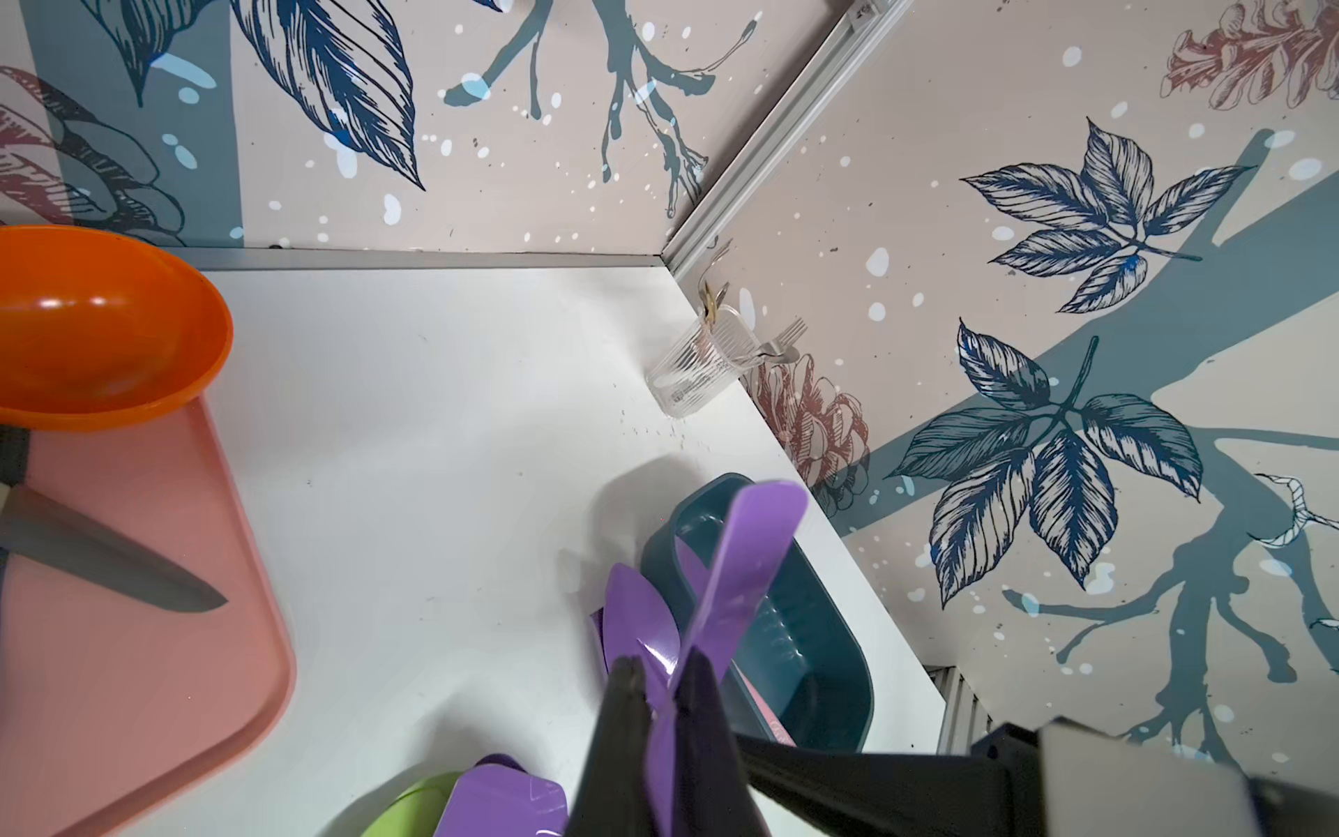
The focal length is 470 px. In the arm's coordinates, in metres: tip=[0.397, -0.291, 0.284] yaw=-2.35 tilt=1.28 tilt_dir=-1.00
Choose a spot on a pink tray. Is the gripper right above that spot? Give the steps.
Pink tray: pixel (141, 692)
Going straight down, the gripper lands at: (373, 798)
Gap right in the image ≈ -0.116 m
Gap up in the image ≈ 0.033 m
Image right, in the arm's axes = (cos(yaw), sin(yaw)) = (cos(-2.35), sin(-2.35)) = (-0.703, -0.711)
Image up, in the arm's axes = (-sin(yaw), cos(yaw)) = (0.711, -0.703)
Move = gap right · image right + gap up · image up = -0.116 · (-0.703, -0.711) + 0.033 · (0.711, -0.703) = (0.105, 0.059) m
Target = tip + move = (0.397, -0.291) + (0.105, 0.059) = (0.502, -0.232) m
Distance to move = √(0.105² + 0.059²) = 0.120 m
Lined up (within 0.02 m)? 0.120 ≥ 0.02, so no
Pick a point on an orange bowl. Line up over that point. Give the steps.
Orange bowl: pixel (114, 318)
Going straight down, the gripper lands at: (373, 798)
Gap right in the image ≈ -0.217 m
Gap up in the image ≈ 0.190 m
Image right, in the arm's axes = (cos(yaw), sin(yaw)) = (cos(-2.35), sin(-2.35)) = (-0.703, -0.711)
Image up, in the arm's axes = (-sin(yaw), cos(yaw)) = (0.711, -0.703)
Move = gap right · image right + gap up · image up = -0.217 · (-0.703, -0.711) + 0.190 · (0.711, -0.703) = (0.288, 0.021) m
Target = tip + move = (0.397, -0.291) + (0.288, 0.021) = (0.685, -0.270) m
Distance to move = √(0.288² + 0.021²) = 0.289 m
Lined up before moving (within 0.02 m)? 0.289 ≥ 0.02, so no
